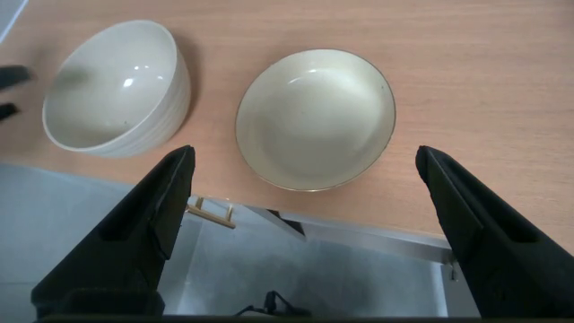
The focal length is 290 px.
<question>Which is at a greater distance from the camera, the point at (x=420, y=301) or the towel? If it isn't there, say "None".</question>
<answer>None</answer>
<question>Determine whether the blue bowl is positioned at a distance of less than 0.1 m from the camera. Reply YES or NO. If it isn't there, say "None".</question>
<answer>None</answer>
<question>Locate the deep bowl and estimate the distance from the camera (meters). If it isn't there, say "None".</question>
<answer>(x=113, y=85), 0.361 m</answer>
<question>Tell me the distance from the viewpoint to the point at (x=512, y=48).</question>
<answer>I'd estimate 0.293 m.</answer>
